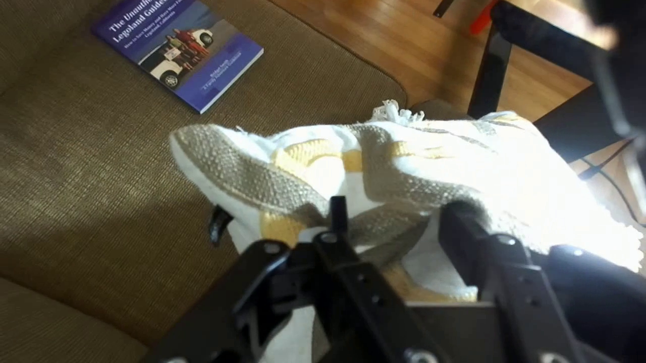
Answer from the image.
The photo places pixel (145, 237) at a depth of 540 mm.
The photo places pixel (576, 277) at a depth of 111 mm.
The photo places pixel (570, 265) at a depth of 113 mm.
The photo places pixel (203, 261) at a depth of 539 mm.
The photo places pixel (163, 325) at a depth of 499 mm.
